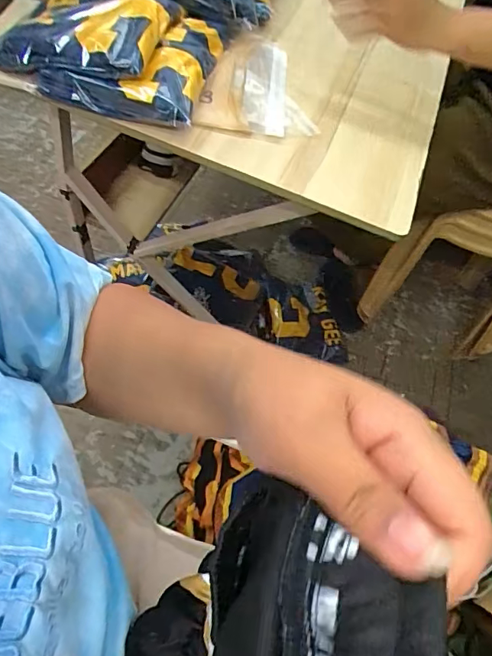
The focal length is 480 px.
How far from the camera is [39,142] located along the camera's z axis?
1.57 metres

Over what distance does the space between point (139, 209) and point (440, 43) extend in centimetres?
62.2

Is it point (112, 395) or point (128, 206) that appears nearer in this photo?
point (112, 395)

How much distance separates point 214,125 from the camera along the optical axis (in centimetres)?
61.0

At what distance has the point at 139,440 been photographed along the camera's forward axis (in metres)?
1.04

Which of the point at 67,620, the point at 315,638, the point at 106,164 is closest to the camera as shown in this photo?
the point at 315,638

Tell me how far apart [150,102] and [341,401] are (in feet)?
1.66

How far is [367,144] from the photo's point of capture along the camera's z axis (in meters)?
0.67

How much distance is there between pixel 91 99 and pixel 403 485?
571 millimetres

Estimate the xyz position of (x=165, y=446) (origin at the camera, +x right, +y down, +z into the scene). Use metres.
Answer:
(-0.175, 0.256, 1.038)

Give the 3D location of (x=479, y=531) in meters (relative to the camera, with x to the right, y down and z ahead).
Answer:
(0.071, 0.062, 0.151)

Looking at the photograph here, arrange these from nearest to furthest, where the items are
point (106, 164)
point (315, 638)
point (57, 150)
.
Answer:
point (315, 638) < point (106, 164) < point (57, 150)

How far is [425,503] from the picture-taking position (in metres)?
0.16

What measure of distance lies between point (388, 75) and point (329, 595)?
2.416ft

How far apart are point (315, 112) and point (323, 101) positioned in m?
0.03

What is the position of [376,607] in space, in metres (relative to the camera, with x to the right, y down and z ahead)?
(0.037, 0.080, 0.142)

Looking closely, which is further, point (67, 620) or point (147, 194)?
point (147, 194)

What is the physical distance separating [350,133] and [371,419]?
0.60 m

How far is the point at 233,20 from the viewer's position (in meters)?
0.67

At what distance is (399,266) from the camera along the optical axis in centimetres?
109.2

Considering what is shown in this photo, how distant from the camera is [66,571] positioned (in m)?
0.23

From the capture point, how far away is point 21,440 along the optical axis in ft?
0.73

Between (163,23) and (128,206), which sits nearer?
(163,23)
